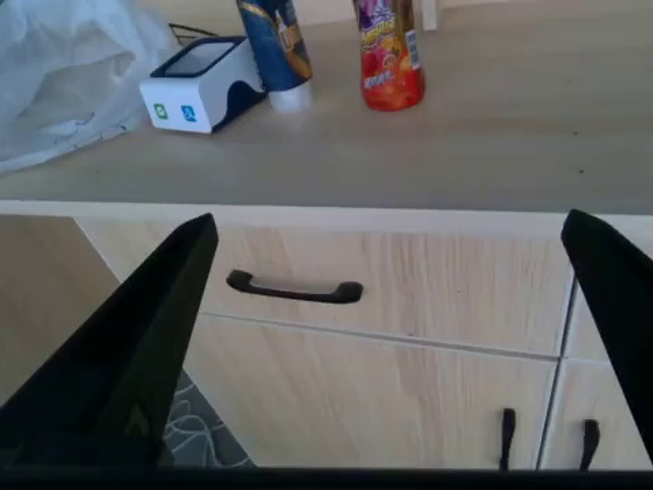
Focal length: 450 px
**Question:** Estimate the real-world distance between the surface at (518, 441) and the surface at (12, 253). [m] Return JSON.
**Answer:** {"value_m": 1.201}

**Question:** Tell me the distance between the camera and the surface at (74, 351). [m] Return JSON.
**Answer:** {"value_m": 0.077}

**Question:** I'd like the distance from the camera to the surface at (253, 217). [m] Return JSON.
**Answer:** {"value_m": 0.366}

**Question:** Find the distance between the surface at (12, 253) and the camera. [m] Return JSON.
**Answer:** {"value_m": 1.147}

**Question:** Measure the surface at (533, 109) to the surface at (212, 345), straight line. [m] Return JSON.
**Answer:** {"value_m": 0.443}

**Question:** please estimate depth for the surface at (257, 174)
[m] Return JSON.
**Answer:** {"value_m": 0.404}

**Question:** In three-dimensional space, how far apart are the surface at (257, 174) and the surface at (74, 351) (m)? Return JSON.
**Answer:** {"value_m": 0.337}

